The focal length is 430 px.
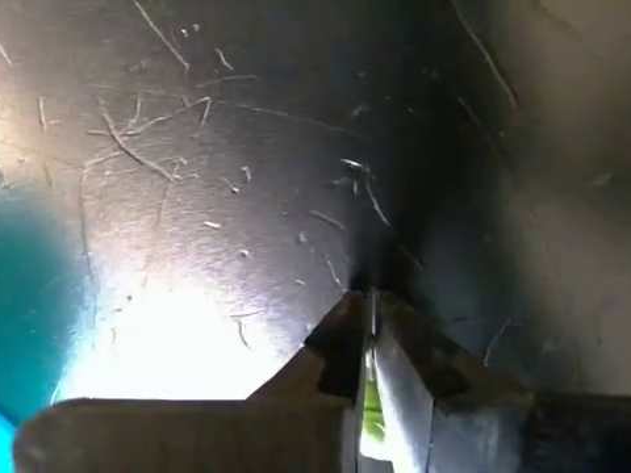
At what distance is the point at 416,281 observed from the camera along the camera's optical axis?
93mm

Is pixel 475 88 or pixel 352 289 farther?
pixel 352 289

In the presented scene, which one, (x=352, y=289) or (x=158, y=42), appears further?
(x=352, y=289)

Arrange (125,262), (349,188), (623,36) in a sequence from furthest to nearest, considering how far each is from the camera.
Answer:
1. (125,262)
2. (349,188)
3. (623,36)

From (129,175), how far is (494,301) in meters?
0.08

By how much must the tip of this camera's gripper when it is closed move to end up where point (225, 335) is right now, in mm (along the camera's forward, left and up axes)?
(4, 38, -6)

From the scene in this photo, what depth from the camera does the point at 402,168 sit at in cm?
8.0

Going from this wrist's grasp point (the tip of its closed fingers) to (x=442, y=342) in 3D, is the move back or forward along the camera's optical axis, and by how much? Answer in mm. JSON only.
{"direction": "back", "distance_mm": 33}

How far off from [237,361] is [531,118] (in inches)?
3.64

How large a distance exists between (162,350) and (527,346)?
0.314 ft

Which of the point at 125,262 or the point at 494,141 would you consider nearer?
the point at 494,141

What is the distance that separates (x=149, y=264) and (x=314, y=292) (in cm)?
4.1

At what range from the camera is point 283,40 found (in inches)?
2.82

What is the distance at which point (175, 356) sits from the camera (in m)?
0.12

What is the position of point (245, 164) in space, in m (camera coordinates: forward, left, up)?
(0.085, 0.014, 0.014)

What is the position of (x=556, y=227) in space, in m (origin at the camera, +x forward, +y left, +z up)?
(0.080, -0.046, 0.002)

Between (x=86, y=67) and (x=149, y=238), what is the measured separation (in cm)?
3.8

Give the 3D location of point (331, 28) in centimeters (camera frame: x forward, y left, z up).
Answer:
(7.0, -0.3, 3.4)

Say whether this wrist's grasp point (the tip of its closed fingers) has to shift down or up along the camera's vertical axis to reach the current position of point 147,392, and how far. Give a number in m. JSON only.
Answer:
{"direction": "down", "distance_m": 0.028}

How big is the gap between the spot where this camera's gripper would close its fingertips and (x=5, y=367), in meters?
0.12

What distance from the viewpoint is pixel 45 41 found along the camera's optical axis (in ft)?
0.26

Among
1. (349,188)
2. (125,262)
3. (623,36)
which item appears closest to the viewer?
(623,36)

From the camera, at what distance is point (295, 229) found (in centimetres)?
9.1

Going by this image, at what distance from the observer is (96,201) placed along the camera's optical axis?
0.10m

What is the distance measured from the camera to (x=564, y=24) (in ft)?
0.20

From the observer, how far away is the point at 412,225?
0.09m
